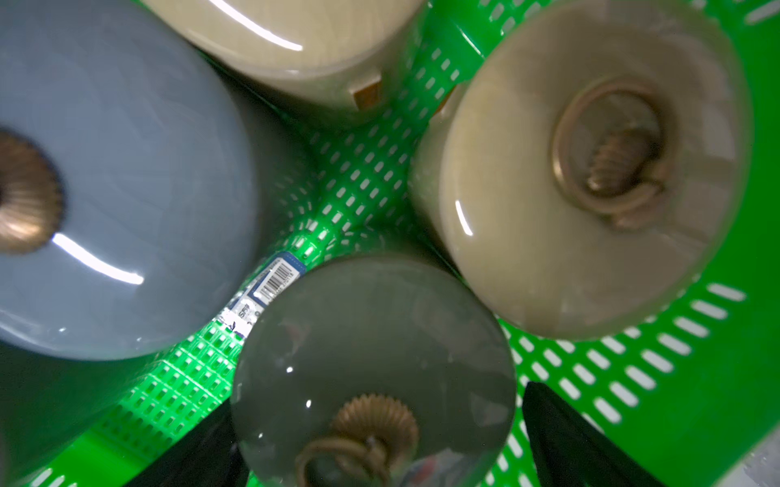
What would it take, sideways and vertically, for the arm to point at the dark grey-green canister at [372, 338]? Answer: 0.2 inches to the left / 1.7 inches up.
